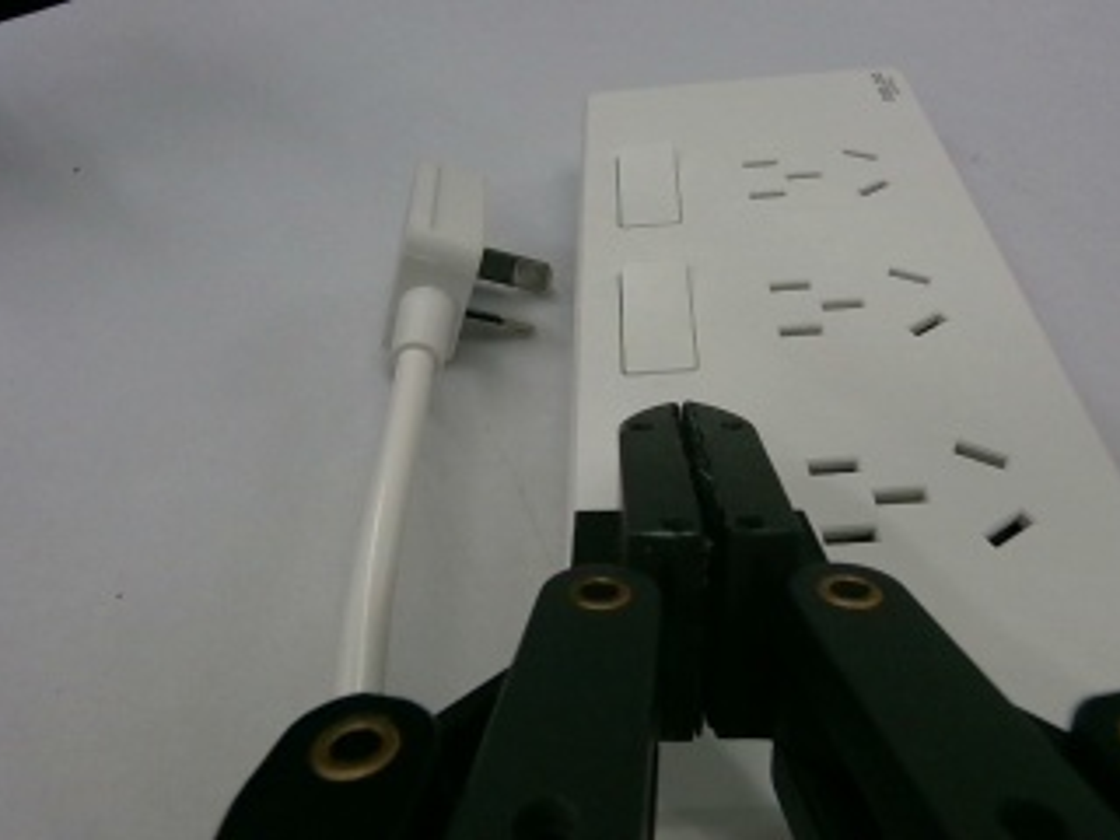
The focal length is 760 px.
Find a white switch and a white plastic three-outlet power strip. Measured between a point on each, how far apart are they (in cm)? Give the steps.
White switch: pixel (659, 348), depth ≈ 14.0 cm
White plastic three-outlet power strip: pixel (799, 295), depth ≈ 14.6 cm
Difference in the image plane ≈ 2.9 cm
Depth difference = 14.6 − 14.0 = 0.6 cm
Straight-line distance = √(difference in the image plane² + depth difference²) = √(2.9² + 0.6²) = 3.0 cm
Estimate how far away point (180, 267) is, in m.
0.213
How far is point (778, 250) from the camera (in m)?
0.156
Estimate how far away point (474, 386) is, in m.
0.173
